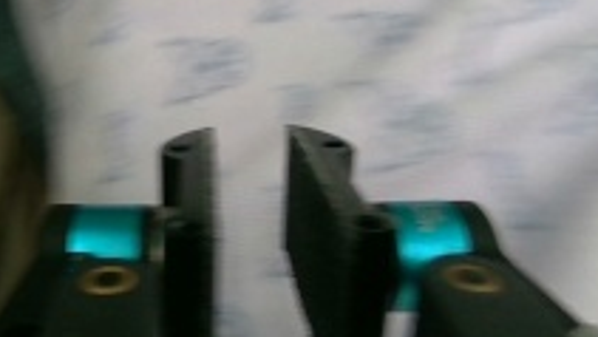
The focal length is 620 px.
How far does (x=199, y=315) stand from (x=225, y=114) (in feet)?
0.38

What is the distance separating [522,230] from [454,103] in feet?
0.14

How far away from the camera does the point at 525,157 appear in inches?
7.15

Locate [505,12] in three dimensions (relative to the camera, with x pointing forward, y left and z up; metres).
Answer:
(0.213, -0.065, 0.050)

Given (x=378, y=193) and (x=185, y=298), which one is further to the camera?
(x=378, y=193)

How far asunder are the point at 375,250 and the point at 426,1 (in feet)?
0.51

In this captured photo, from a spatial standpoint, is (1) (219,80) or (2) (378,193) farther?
(1) (219,80)

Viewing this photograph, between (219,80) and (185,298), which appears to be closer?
(185,298)

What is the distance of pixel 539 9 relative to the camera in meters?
0.21

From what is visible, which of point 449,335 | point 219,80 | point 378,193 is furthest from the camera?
point 219,80

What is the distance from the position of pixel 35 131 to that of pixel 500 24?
0.724 feet

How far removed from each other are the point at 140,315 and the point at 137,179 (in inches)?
4.99

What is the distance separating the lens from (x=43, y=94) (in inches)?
12.24

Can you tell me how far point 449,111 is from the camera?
0.625 feet

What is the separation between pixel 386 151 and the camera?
0.18 m

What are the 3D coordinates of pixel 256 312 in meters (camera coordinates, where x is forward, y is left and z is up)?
(0.156, 0.011, -0.036)

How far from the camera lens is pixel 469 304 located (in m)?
0.07

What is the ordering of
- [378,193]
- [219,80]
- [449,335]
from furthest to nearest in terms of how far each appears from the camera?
1. [219,80]
2. [378,193]
3. [449,335]

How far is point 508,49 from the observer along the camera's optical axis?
0.668 feet

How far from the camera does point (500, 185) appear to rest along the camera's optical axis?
0.18 metres

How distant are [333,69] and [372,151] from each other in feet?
0.11

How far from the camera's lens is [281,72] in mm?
199

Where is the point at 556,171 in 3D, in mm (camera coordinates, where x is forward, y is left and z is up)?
(179, -67, -1)
